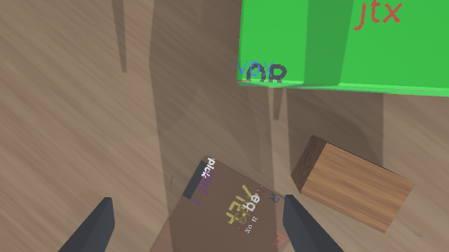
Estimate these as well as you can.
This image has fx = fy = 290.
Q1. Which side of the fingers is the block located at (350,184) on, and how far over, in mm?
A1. Right by 54 mm.

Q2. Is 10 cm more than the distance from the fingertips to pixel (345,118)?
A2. Yes.

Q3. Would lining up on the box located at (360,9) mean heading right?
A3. Yes.

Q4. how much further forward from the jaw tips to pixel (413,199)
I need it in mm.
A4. 11 mm.

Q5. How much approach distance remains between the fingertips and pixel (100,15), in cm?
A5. 5.4 cm.

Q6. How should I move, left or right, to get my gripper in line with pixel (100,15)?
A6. Left.

